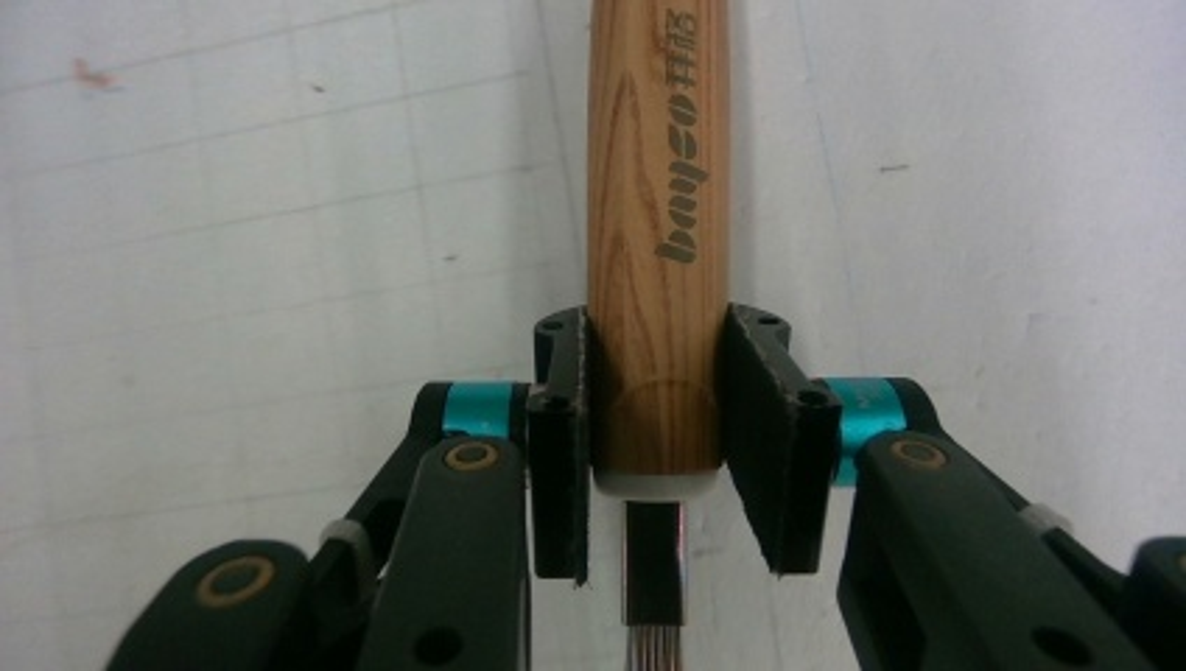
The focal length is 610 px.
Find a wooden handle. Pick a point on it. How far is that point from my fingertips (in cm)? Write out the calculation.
Where the fingertips would meet: pixel (640, 370), depth ≈ 11.2 cm
Wooden handle: pixel (661, 46), depth ≈ 8.6 cm
Ahead = object depth − fingertip depth = 8.6 − 11.2 = -2.6 cm
Right of the fingertips ≈ 0.1 cm
Down from the fingertips ≈ -4.8 cm
Straight-line distance = √(ahead² + right² + down²) = √((-2.6)² + 0.1² + (-4.8)²) = 5.5 cm
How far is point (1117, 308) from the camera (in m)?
0.109
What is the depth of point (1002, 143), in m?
0.112
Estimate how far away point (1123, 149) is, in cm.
10.9
